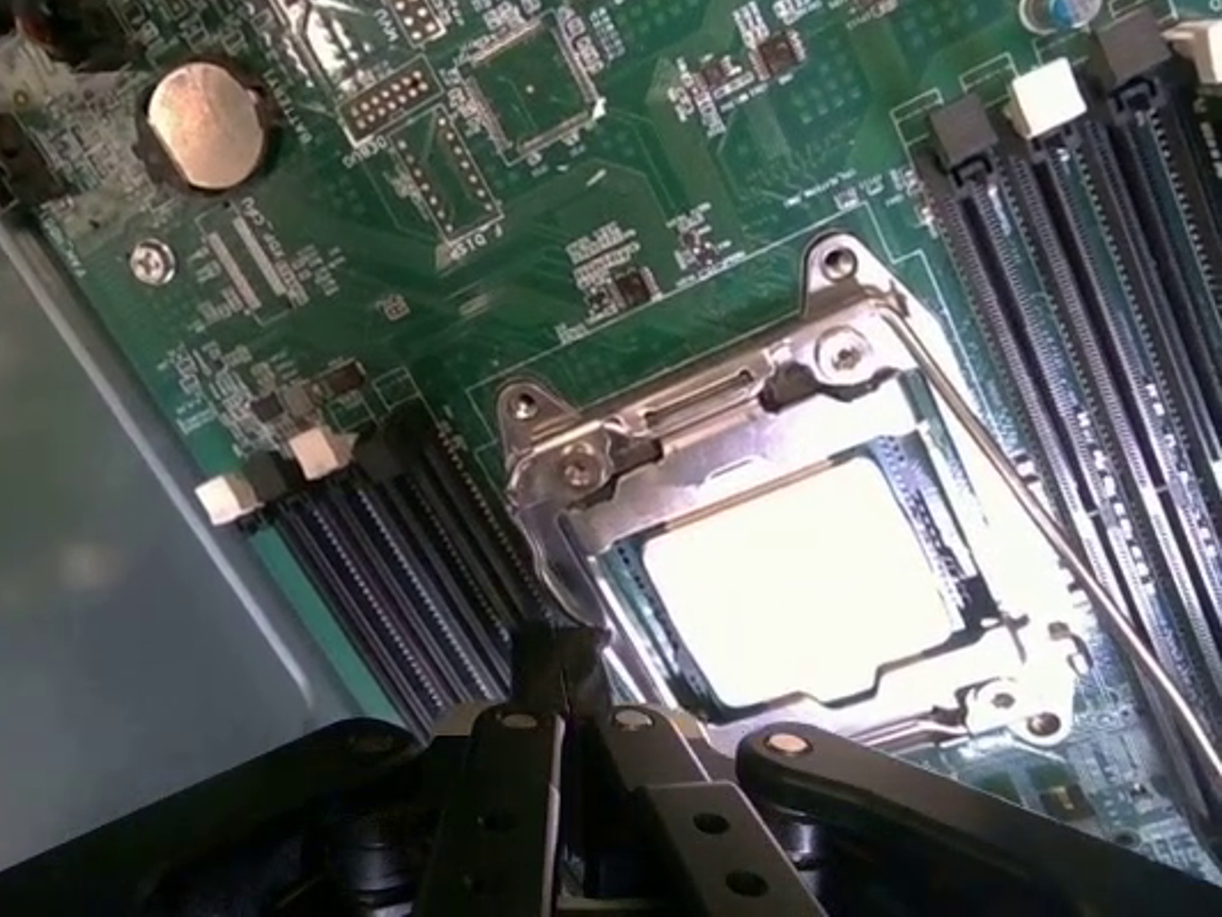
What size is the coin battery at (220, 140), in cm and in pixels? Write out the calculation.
Physical size ≈ 2.0 cm
Edges: (177, 69), (244, 179)
Size in the image = sqrt((244 - 177)^2 + (179 - 69)^2) = 129 px
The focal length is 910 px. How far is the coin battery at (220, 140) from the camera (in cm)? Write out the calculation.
Distance from the camera = focal length * physical size / size in the image = 910 * 2.0 / 129 = 14.1 cm
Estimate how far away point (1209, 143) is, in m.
0.120
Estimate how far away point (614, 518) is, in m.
0.154
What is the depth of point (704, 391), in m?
0.145
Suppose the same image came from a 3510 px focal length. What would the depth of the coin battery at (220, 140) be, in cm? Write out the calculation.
Distance from the camera = focal length * physical size / size in the image = 3510 * 2.0 / 129 = 54.4 cm
